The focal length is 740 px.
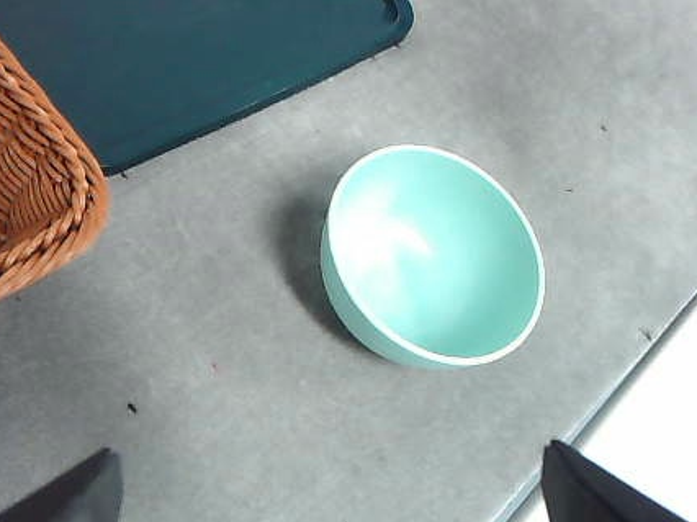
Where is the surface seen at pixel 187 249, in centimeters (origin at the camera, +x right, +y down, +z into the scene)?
(-8.2, -0.6, 37.7)

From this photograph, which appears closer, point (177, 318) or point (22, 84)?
point (22, 84)

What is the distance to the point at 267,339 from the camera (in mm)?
372

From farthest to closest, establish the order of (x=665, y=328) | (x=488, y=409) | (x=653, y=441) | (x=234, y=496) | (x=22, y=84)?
1. (x=665, y=328)
2. (x=653, y=441)
3. (x=488, y=409)
4. (x=234, y=496)
5. (x=22, y=84)

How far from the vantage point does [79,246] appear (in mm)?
292

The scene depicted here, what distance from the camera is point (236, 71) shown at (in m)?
0.434

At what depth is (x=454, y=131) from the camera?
0.489 meters

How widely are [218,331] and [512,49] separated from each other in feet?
1.049

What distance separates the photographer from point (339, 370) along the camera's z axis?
0.381m

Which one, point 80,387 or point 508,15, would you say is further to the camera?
point 508,15

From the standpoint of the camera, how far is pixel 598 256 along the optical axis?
1.606ft

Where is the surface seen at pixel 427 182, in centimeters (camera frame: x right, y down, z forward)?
(4.5, -4.5, 42.7)

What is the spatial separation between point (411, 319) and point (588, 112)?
241 mm

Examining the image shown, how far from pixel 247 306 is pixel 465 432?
0.438 feet

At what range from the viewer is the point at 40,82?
381mm

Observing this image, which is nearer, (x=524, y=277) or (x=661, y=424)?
(x=524, y=277)

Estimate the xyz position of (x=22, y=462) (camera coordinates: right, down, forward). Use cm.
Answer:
(-13.6, 8.4, 30.5)

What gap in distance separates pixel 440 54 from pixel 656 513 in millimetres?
455

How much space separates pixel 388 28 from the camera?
1.632ft

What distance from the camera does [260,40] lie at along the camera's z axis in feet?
1.481

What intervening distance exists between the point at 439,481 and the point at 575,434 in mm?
98

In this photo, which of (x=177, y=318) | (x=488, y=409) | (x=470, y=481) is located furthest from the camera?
(x=488, y=409)

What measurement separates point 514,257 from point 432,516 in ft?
0.473
